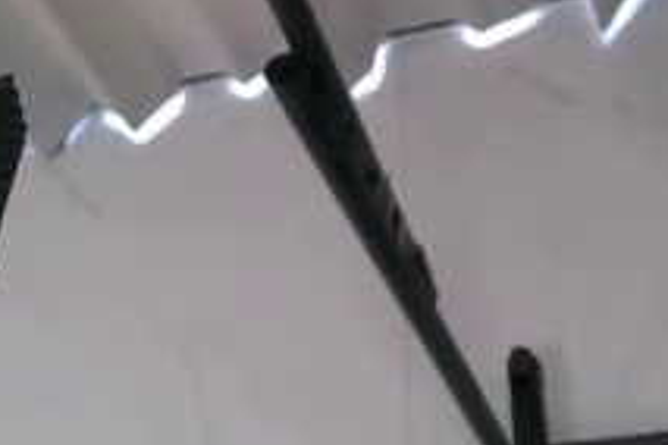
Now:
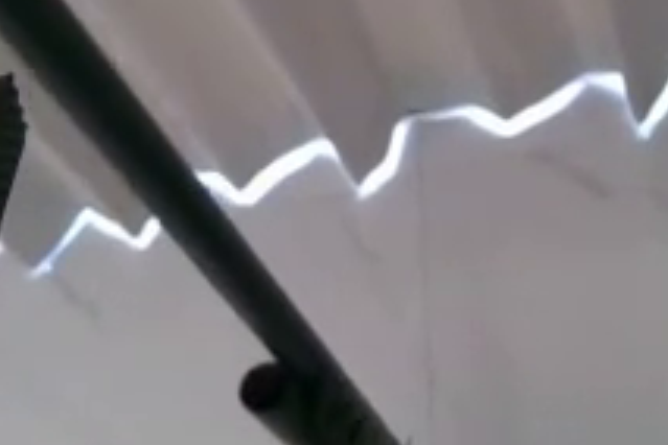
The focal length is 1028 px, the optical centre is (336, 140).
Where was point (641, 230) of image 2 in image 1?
[598, 128]
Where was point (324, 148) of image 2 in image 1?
hidden
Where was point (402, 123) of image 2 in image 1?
[387, 42]
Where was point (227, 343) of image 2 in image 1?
[226, 226]
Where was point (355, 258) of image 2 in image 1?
hidden
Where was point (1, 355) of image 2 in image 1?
[13, 240]
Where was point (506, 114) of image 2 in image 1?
[481, 28]
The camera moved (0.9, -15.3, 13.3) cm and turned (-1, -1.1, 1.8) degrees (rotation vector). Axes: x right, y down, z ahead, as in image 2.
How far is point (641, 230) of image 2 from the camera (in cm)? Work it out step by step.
In image 1: (598, 128)
Lens distortion: small
Without the rotation = (598, 128) rotated by (1, 1.1, -1.8) degrees = (618, 101)
Disparity in y = 101 - 230 = -129 px
Pixels from centre = 101 - 140 = -39 px
Depth = (focal length × move down - pixels from centre × move ahead) / disparity = (1028 × (-15.3) - (-39) × 13.3) / (-129) = (-15728.4 - (-518.7)) / (-129) = -15209.7 / (-129) = 117.9 cm
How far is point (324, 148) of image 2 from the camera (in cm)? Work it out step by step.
In image 1: hidden, so can't triangulate
Depth ≈ 137.4 cm
